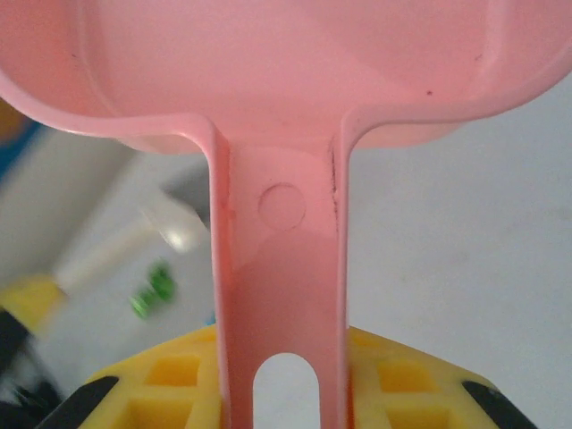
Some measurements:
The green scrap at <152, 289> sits 19.2 inches from the camera.
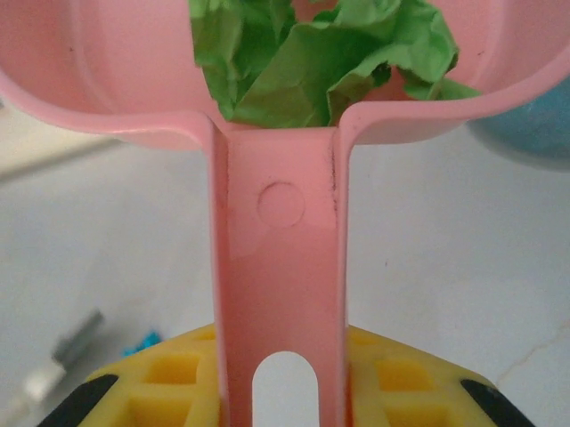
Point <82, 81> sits 3.9 inches from the camera.
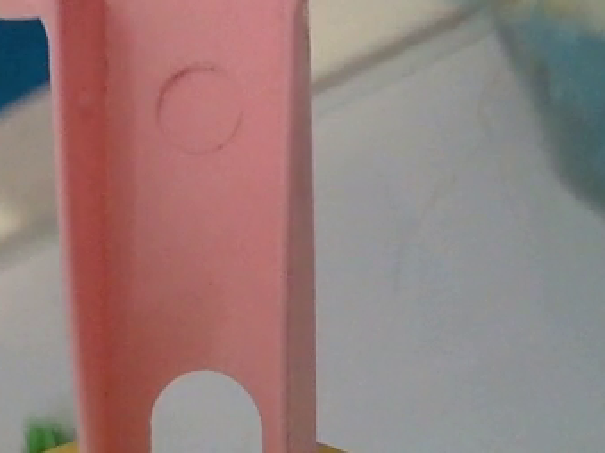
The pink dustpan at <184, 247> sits 2.9 inches from the camera.
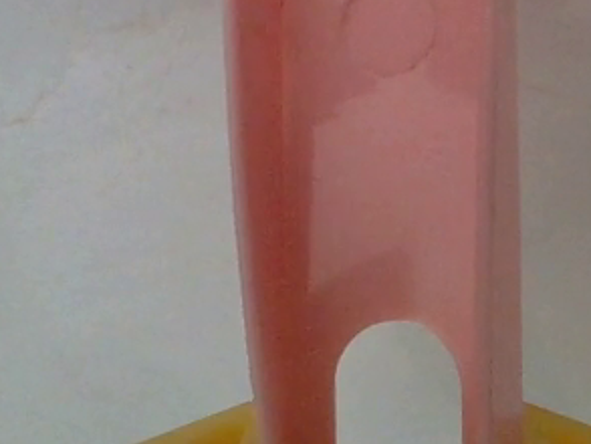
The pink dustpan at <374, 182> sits 3.0 inches from the camera.
